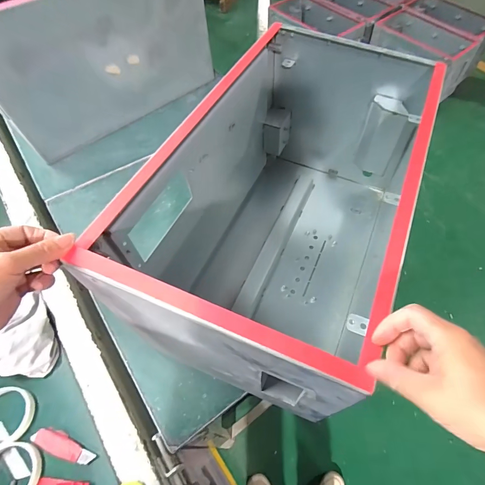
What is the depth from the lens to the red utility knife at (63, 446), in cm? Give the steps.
Edges: (38, 430), (87, 464)
Actual span parallel to the image plane ≈ 9.0 cm
Span in pixels = √((87 − 38)² + (464 − 430)²) = 60 px
Focal length ≈ 320 px
Depth = focal length × actual span / span in pixels = 320 × 9.0 / 60 = 48.0 cm
